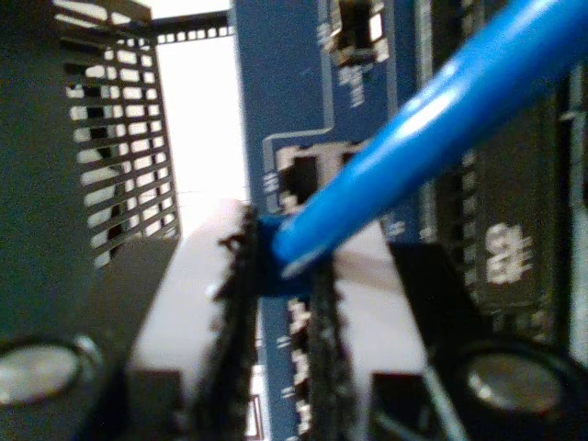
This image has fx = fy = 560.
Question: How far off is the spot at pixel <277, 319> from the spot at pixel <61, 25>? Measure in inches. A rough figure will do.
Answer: roughly 12 in

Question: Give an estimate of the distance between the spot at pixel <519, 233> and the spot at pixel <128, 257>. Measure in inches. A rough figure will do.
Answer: 4 in

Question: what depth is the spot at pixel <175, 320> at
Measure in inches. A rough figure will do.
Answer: That's 3 in.

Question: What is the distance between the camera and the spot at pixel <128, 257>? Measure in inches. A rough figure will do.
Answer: Roughly 3 in.

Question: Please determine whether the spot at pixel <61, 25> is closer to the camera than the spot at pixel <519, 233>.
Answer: No

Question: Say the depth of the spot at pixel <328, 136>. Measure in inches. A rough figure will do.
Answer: Somewhere near 6 in.

